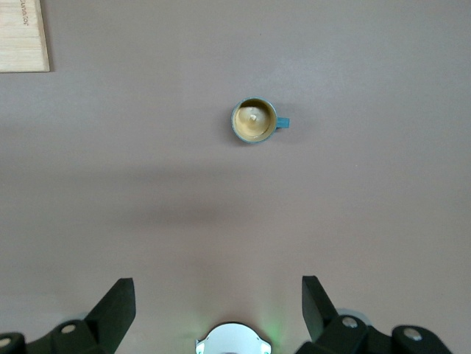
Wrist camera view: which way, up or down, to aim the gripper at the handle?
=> Up.
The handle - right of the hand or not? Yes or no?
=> Yes.
